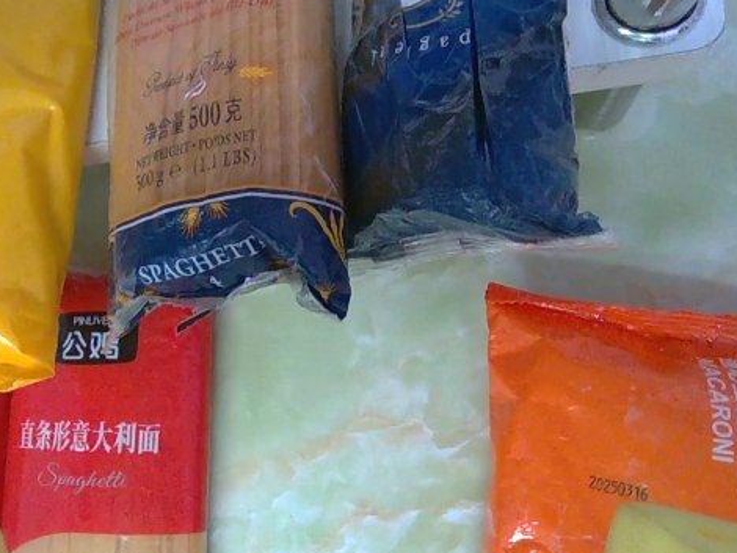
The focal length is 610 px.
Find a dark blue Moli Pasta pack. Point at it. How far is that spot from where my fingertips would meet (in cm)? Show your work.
Where the fingertips would meet: pixel (306, 540), depth ≈ 9.3 cm
Dark blue Moli Pasta pack: pixel (458, 129), depth ≈ 15.1 cm
Forward = object depth - fingertip depth = 15.1 - 9.3 = 5.8 cm
Right of the fingertips ≈ 3.9 cm
Down from the fingertips ≈ -7.9 cm
Distance = sqrt(forward^2 + right^2 + down^2) = sqrt(5.8^2 + 3.9^2 + (-7.9)^2) = 10.5 cm
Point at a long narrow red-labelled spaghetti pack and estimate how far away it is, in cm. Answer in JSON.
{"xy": [104, 519], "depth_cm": 23.0}
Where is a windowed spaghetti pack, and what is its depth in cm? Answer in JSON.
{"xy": [225, 207], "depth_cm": 16.4}
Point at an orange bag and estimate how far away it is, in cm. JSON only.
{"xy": [623, 403], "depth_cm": 18.6}
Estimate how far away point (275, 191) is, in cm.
16.4
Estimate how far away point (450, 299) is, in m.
0.246
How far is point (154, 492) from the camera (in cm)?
23.3
